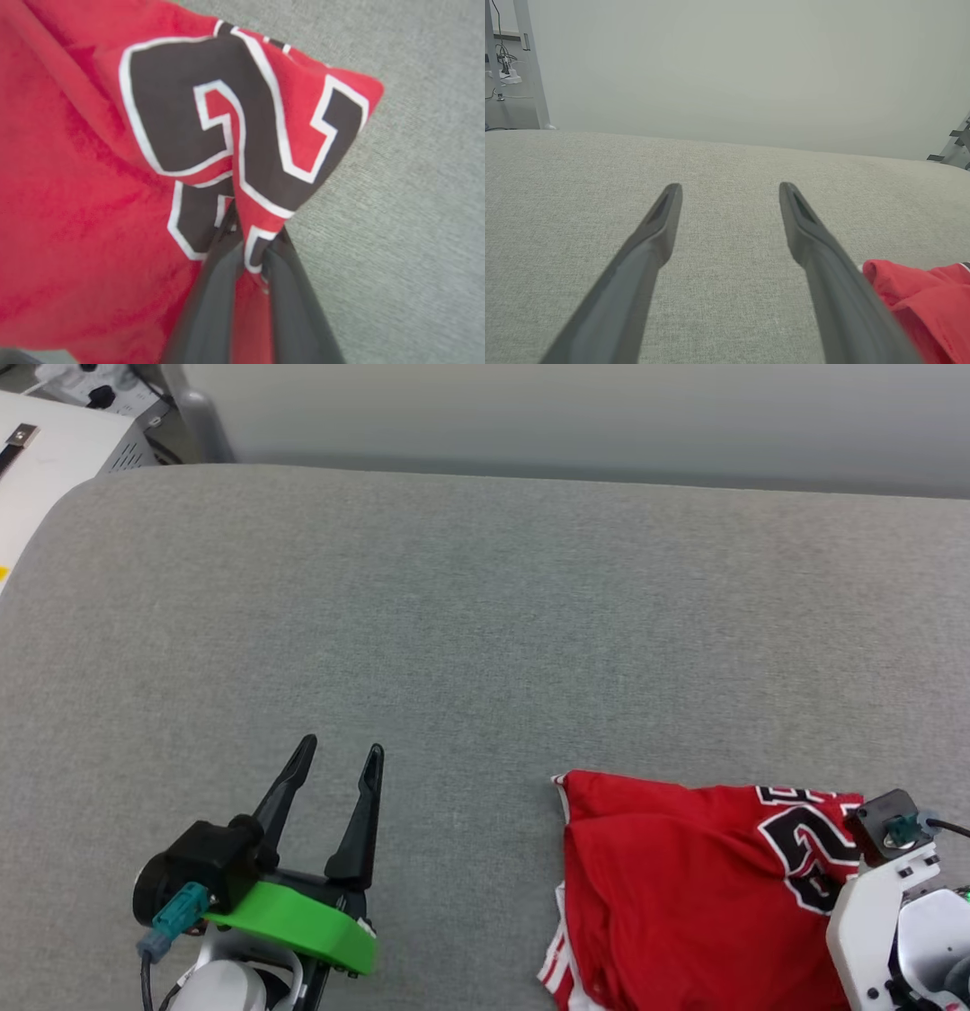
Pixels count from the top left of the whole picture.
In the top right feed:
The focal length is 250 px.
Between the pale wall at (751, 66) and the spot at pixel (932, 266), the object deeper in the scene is the pale wall at (751, 66).
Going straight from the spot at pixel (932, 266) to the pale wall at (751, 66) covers 510 millimeters.
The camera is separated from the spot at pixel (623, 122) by 636 millimeters.
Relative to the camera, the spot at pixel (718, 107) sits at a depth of 634 millimeters.
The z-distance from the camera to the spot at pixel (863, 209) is 332 millimeters.
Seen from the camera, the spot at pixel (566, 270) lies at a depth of 197 millimeters.
